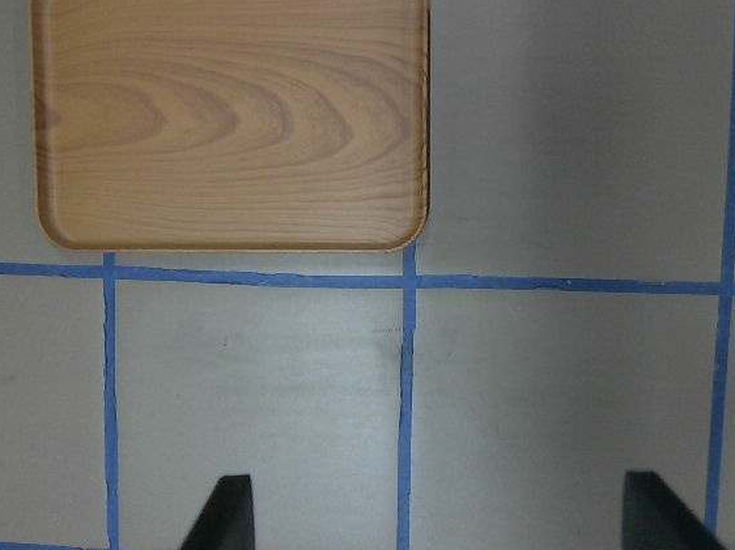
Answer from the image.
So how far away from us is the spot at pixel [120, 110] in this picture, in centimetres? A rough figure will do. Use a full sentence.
Measured from the camera, the spot at pixel [120, 110] is 48cm away.
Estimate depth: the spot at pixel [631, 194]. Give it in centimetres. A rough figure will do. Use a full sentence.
The range from the camera to the spot at pixel [631, 194] is 45cm.
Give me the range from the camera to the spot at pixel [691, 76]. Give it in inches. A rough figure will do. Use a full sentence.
The spot at pixel [691, 76] appears at a camera distance of 17in.
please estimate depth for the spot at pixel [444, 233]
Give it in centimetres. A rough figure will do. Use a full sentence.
The spot at pixel [444, 233] sits 47cm from the camera.
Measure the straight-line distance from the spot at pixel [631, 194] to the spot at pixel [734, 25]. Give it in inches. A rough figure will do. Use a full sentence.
The distance separating the spot at pixel [631, 194] and the spot at pixel [734, 25] is roughly 6in.
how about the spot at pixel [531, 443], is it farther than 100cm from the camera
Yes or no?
no
